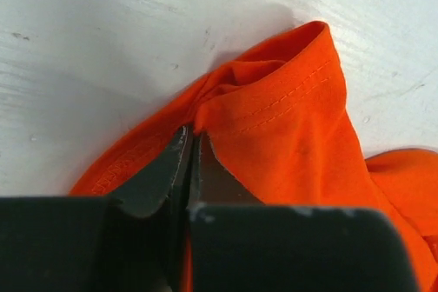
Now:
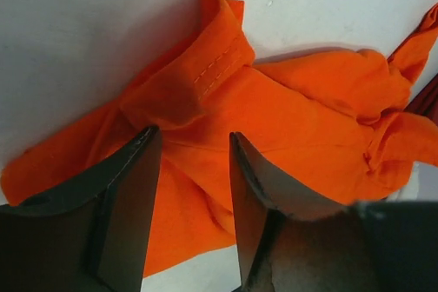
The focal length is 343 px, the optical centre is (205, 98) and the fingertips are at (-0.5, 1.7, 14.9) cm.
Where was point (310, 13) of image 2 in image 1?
[413, 127]
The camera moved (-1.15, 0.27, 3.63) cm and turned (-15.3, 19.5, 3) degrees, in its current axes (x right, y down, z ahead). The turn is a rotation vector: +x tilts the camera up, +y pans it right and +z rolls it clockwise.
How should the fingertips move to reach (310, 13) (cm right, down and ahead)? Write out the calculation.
Same point in image 1: (413, 127)
Lens distortion: small
Corrected for the turn = (413, 127) rotated by (15.3, -19.5, -3) degrees = (277, 29)
Disparity in x = 277 - 310 = -33 px
Pixels from centre = 277 - 205 = 72 px
Depth = (focal length × move right - pixels from centre × move ahead) / disparity = (343 × (-1.15) - 72 × 3.63) / (-33) = (-394.45 - 261.36) / (-33) = -655.81 / (-33) = 19.9 cm
Right of the camera = (x - centre x) × depth / focal length = (310 - 205) × 19.9 / 343 = 6.1 cm
Down from the camera = (y - centre y) × depth / focal length = (13 - 98) × 19.9 / 343 = -4.9 cm
Offset = (right, down, depth) - fingertips = (6.1, -4.9, 19.9) - (-0.5, 1.7, 14.9) = (6.6, -6.6, 5.0) cm
Between the fingers? no
